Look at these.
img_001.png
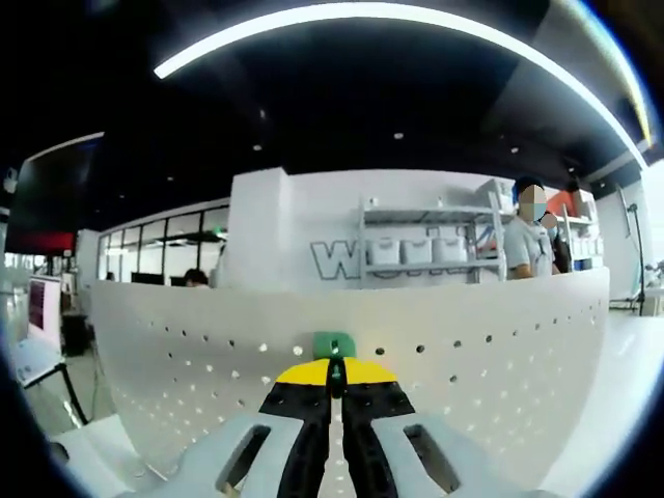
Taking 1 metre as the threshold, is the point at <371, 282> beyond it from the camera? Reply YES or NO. YES
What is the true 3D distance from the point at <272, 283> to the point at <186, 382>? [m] roughly 2.39 metres
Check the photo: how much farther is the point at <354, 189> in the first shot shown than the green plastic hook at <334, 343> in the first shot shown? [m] roughly 2.59 metres
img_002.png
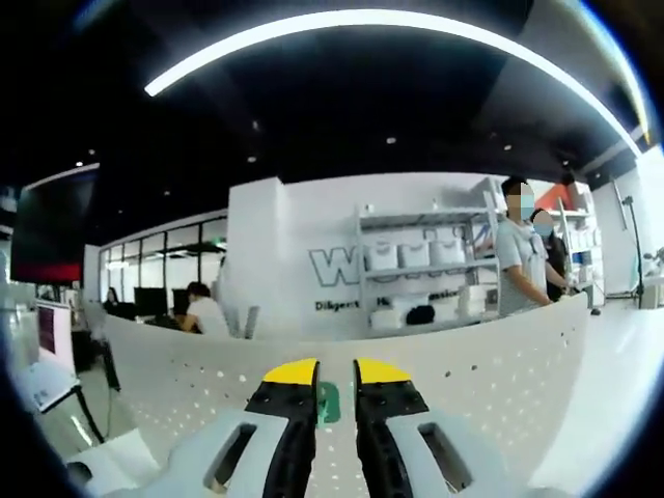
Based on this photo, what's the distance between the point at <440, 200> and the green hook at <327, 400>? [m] roughly 2.93 metres
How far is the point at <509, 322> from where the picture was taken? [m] roughly 0.14 metres
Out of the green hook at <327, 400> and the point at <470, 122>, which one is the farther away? the point at <470, 122>
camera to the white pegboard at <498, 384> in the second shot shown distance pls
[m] roughly 0.14 metres
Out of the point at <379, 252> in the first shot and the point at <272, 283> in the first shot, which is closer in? the point at <379, 252> in the first shot
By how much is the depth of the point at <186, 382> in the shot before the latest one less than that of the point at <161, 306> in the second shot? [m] 2.05 metres
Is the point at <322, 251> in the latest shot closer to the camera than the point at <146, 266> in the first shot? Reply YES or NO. YES
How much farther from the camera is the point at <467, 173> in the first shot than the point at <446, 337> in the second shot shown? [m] 2.40 metres
